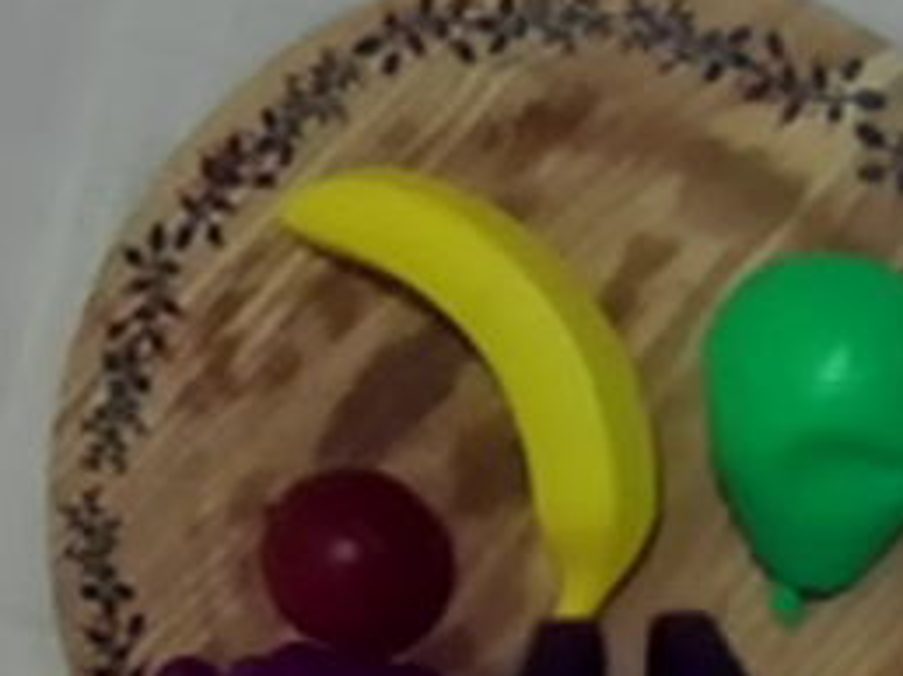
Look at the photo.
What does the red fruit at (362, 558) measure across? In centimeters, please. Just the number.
5.5
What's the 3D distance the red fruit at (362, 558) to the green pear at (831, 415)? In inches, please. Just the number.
5.1
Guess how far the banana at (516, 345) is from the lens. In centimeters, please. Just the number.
35.8
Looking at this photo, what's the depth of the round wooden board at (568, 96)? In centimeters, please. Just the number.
39.9
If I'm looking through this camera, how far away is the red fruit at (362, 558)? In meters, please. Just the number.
0.357
